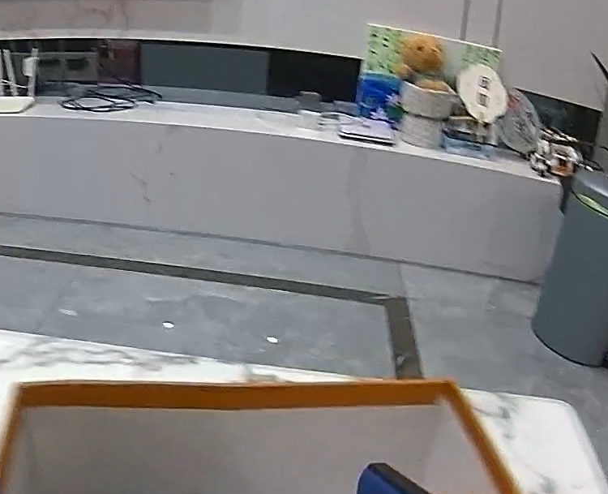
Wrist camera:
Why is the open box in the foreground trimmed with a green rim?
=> The rim of the open box is actually orange-brown, not green.
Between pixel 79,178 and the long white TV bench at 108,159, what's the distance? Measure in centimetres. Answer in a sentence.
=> The segment joining pixel 79,178 and the long white TV bench at 108,159 has a length of 11 cm.
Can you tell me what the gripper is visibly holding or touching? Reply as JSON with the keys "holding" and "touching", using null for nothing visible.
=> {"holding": null, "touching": null}
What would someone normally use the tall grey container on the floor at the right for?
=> Throwing away rubbish
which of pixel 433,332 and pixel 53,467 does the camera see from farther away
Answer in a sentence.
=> Of pixel 433,332 and pixel 53,467, the one with the larger depth is pixel 433,332.
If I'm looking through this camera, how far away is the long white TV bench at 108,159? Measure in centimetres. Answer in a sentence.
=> The depth of the long white TV bench at 108,159 is 155 cm.
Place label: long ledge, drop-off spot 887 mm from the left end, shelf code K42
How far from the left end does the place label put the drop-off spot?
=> The label puts the drop-off spot 887 mm from the left end.
